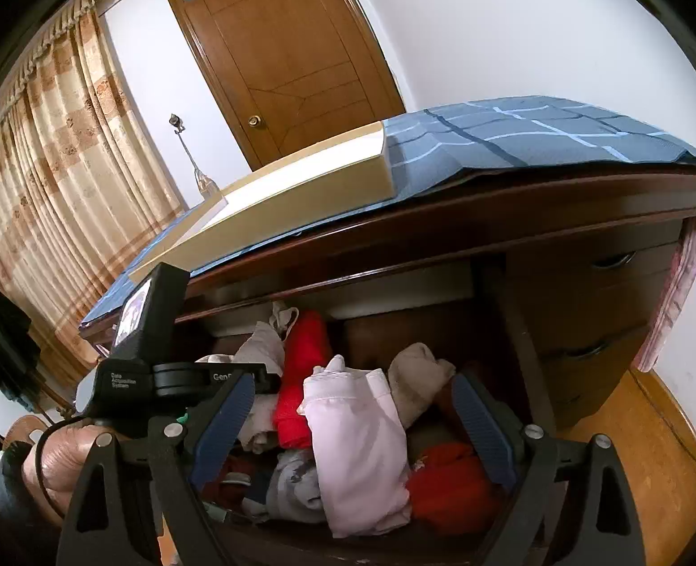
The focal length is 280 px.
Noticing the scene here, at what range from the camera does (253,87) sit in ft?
3.608

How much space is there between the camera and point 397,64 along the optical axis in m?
1.154

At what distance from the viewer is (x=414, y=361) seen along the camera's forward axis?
0.229 metres

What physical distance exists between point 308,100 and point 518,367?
4.920 feet

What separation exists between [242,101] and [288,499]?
5.112 feet

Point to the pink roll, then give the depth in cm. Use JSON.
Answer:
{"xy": [361, 454], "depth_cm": 17.0}

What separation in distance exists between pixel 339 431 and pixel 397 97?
5.306ft

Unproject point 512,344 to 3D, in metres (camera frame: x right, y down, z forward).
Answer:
(0.122, 0.044, 0.174)

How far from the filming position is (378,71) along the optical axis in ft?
3.858

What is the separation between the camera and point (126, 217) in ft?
3.821

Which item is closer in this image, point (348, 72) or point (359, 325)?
point (359, 325)

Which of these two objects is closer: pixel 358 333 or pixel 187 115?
pixel 358 333

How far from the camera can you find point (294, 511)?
0.160 meters

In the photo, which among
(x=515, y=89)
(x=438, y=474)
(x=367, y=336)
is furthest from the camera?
(x=515, y=89)

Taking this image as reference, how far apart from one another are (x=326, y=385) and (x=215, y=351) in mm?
263

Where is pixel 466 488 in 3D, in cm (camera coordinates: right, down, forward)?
(8.4, 14.3, 13.9)

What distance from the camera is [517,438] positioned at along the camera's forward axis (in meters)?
0.062

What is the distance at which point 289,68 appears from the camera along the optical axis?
42.69 inches
